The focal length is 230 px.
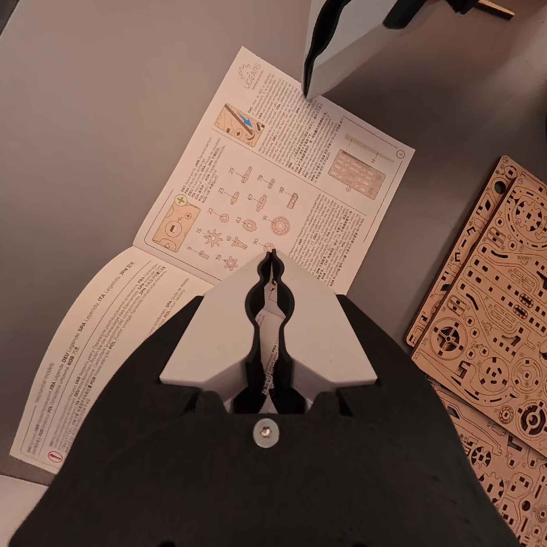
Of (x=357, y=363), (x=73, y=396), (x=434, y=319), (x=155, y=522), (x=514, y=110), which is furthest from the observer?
(x=514, y=110)

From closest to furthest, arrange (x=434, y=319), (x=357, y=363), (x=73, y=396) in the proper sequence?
(x=357, y=363), (x=73, y=396), (x=434, y=319)

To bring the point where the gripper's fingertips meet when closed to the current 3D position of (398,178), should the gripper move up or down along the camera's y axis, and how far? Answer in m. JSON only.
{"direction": "up", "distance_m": 0.055}

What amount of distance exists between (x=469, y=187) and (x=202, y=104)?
205 millimetres

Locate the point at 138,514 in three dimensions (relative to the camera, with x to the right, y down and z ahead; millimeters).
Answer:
(-23, 42, 40)

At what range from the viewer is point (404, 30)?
125mm

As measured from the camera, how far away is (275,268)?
12.5 cm

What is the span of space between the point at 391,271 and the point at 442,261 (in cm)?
4.2

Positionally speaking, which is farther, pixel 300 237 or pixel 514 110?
pixel 514 110

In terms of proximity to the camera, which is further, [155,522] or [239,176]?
[239,176]

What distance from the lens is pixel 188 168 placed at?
0.492ft

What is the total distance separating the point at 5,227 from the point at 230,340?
166 mm

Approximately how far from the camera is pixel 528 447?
0.17 metres

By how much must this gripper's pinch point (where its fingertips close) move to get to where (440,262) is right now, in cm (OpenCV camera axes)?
(12.6, 0.6, 1.9)

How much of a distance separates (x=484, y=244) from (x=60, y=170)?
0.958ft

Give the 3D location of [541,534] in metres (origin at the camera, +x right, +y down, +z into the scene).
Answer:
(0.203, 0.197, 0.174)

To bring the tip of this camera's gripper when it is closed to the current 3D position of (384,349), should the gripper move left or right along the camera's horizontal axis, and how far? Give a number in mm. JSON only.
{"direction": "right", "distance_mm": 36}

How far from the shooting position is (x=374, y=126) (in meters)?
0.17

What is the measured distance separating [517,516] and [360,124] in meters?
0.31

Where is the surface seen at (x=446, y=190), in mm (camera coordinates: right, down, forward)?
(131, -63, 174)

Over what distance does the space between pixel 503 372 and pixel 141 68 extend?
0.33 m

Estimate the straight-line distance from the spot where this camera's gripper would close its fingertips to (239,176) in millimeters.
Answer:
56

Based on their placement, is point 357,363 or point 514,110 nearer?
point 357,363

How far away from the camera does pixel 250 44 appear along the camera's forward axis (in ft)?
0.52

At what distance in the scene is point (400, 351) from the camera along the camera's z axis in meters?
0.07

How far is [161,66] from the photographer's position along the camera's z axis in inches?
5.93

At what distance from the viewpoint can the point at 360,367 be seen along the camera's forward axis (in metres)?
0.07
